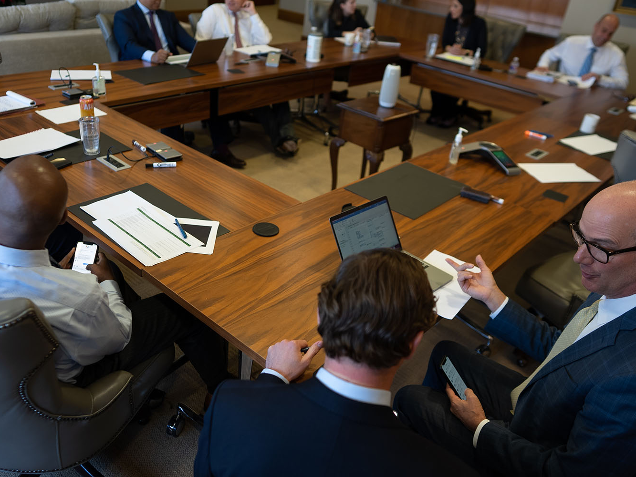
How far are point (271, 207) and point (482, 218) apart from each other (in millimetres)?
886

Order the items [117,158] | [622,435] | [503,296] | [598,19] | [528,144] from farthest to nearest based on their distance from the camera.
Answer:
[598,19]
[528,144]
[117,158]
[503,296]
[622,435]

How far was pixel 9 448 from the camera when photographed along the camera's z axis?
1216 millimetres

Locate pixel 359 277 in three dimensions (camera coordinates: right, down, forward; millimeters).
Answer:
(75, 71, 918)

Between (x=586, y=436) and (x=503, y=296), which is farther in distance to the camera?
(x=503, y=296)

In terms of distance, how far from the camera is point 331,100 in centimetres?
574

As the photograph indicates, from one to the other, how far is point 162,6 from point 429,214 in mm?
6978

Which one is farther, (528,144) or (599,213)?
(528,144)

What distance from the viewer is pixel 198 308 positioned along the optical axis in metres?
1.44

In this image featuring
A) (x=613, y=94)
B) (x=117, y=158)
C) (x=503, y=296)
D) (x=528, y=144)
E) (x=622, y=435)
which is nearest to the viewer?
(x=622, y=435)

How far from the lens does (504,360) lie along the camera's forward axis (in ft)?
8.01

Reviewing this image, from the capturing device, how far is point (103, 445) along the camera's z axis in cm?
141

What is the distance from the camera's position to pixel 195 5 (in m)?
8.42

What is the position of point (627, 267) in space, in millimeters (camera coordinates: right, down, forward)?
(771, 73, 1255)

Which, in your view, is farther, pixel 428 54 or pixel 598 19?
pixel 598 19

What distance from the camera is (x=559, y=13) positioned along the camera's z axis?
656 centimetres

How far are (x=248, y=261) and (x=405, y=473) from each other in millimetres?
962

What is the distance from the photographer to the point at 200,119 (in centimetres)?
337

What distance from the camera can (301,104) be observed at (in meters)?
5.17

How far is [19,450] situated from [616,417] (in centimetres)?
139

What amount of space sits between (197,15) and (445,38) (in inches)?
105

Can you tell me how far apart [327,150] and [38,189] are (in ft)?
11.6

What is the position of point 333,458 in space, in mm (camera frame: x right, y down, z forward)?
(26, 369, 842)
